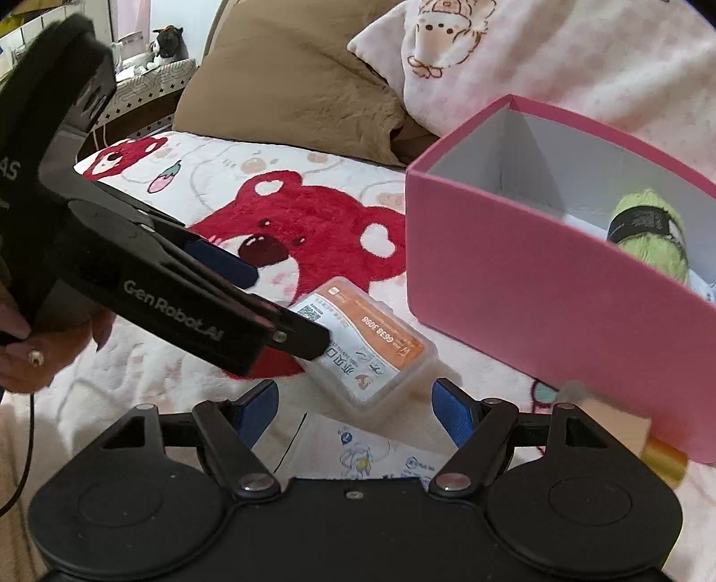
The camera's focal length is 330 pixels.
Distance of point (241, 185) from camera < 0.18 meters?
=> no
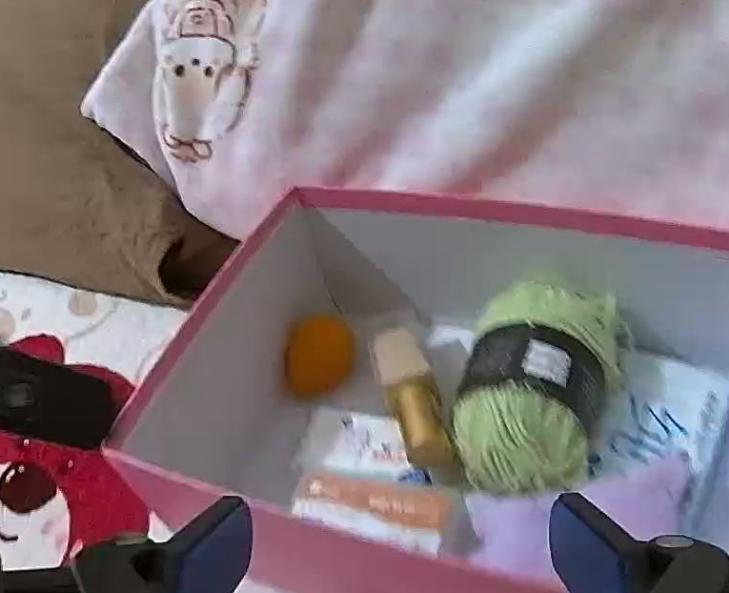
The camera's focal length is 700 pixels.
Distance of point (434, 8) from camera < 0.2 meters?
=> no
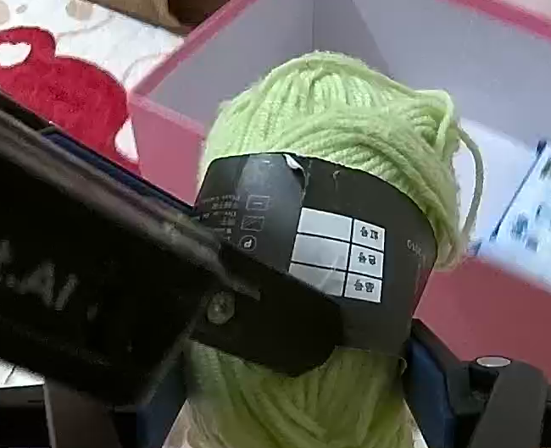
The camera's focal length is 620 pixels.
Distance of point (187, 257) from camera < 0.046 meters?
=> no
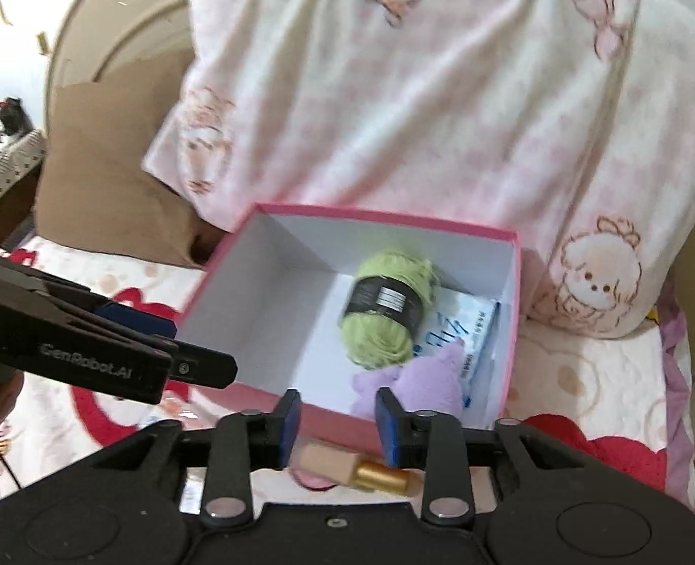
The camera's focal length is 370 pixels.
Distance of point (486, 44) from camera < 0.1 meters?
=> no
